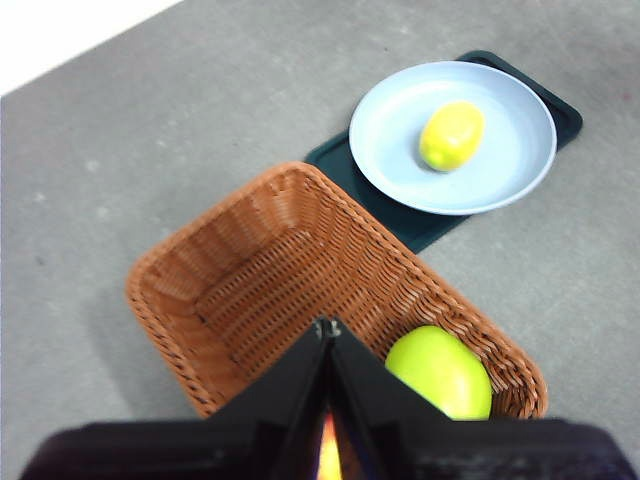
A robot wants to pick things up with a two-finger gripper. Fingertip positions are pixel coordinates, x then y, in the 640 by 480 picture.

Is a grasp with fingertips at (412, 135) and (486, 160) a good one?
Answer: Yes

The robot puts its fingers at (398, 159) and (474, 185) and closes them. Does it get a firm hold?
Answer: No

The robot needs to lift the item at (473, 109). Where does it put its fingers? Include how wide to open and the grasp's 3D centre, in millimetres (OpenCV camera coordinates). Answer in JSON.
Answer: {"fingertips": [[410, 137], [490, 148]], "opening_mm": 78, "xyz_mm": [122, -98, 455]}

